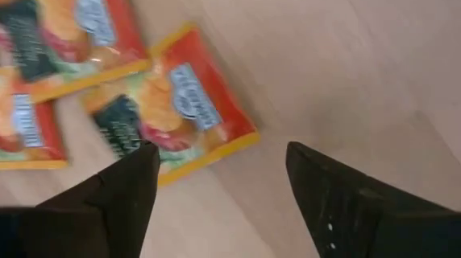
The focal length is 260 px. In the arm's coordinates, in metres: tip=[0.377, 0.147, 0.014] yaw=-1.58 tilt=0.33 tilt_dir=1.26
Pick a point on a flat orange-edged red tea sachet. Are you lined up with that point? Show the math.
Flat orange-edged red tea sachet: pixel (173, 113)
Spot straight below the gripper: (236, 138)
Offset right in the image ≈ -0.032 m
Offset up in the image ≈ 0.010 m
Image right, in the arm's axes = (cos(yaw), sin(yaw)) = (cos(-1.58), sin(-1.58)) = (-0.009, -1.000)
Image up, in the arm's axes = (-sin(yaw), cos(yaw)) = (1.000, -0.009)
Move = offset right × image right + offset up × image up = -0.032 × (-0.009, -1.000) + 0.010 × (1.000, -0.009) = (0.010, 0.032) m
New position = tip + move = (0.377, 0.147) + (0.010, 0.032) = (0.387, 0.179) m
Distance to move = √(0.010² + 0.032²) = 0.034 m
Lined up (within 0.02 m)? 0.034 ≥ 0.02, so no
